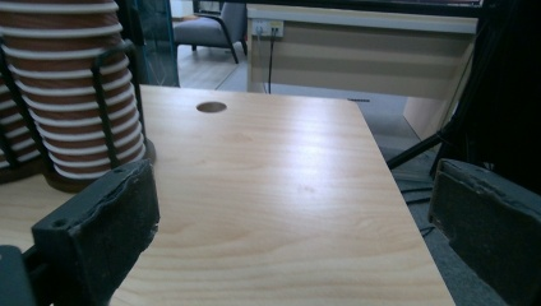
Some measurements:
Depth of the pale desk at (x=357, y=52) from the viewer? Use meters. Digits only. Answer "unknown" if you can't see it.

1.52

Locate a grey chair with one point. Answer "unknown" if you can't see it.

(x=212, y=28)

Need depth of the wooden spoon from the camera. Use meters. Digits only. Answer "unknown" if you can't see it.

unknown

